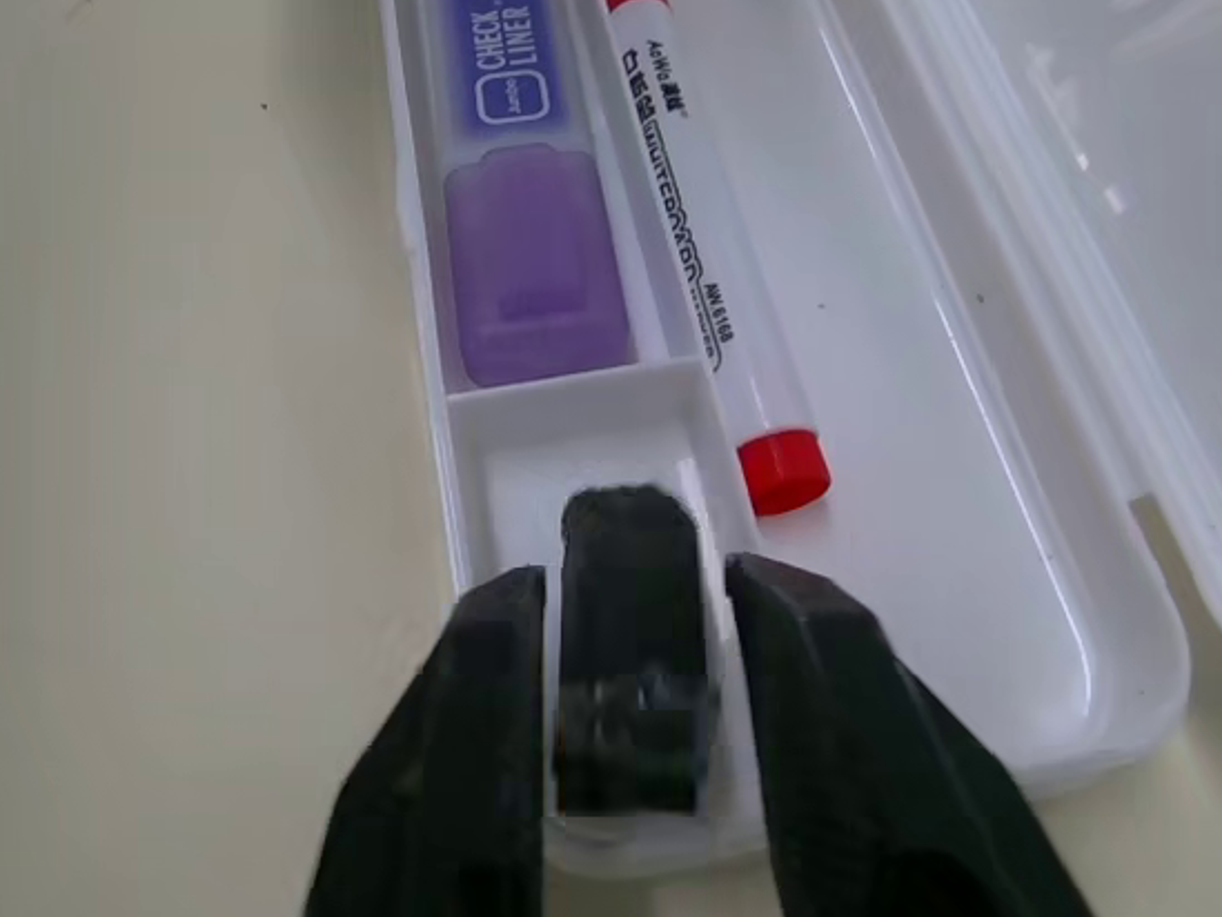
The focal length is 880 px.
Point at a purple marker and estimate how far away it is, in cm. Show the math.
Location: (537, 294)
Edge pixels: (443, 177), (590, 152)
Size in pixels = √((590 − 443)² + (177 − 152)²) = 149 px
Physical size ≈ 2.4 cm
Distance from the camera = focal length × physical size ÷ size in pixels = 880 × 2.4 ÷ 149 = 14.2 cm
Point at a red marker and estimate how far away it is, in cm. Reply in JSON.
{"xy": [771, 428], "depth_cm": 12.3}
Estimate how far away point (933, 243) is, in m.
0.145
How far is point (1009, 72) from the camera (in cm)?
15.2
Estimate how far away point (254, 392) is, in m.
0.141
